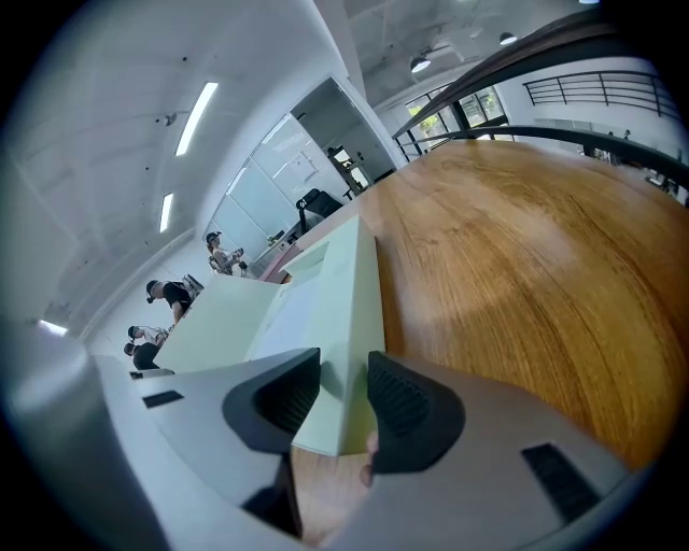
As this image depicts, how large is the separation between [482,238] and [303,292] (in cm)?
31.4

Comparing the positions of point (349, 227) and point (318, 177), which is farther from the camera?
point (318, 177)

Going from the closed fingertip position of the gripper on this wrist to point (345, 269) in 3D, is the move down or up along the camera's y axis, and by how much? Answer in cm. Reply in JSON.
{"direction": "up", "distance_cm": 5.4}

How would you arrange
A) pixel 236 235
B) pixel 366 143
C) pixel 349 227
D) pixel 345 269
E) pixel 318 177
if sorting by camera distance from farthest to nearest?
pixel 366 143
pixel 236 235
pixel 318 177
pixel 349 227
pixel 345 269

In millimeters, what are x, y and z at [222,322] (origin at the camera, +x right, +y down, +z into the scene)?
(-304, 128, 335)

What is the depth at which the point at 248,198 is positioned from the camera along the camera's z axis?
118.19 inches

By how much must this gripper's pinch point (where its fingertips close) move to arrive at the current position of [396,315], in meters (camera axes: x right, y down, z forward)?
(0.064, -0.003, 0.063)

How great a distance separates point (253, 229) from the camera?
11.407 feet

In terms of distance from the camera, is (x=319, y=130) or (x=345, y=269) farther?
(x=319, y=130)

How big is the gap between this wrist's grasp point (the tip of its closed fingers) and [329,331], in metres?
0.017

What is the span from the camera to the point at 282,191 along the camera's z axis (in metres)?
2.840

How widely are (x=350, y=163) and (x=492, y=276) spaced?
16.938ft

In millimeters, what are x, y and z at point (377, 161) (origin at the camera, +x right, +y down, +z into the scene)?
(1061, -3576, 4679)

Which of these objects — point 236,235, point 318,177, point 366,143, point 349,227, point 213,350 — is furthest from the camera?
point 366,143

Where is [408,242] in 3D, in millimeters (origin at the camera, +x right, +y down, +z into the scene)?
(100, -44, 243)

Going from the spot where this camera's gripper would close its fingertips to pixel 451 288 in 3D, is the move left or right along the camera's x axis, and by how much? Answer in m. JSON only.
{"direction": "right", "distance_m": 0.114}

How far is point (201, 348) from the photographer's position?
278mm

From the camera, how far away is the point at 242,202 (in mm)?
3078

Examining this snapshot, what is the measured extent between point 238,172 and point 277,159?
3.163 feet

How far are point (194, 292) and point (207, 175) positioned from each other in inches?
121.74

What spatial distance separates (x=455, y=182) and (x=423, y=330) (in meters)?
0.310

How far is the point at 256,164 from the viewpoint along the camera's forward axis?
2.543 m

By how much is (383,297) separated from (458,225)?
145 millimetres

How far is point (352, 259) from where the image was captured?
0.159 m

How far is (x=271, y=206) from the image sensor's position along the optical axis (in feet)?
10.032

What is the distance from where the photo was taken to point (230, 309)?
1.195ft
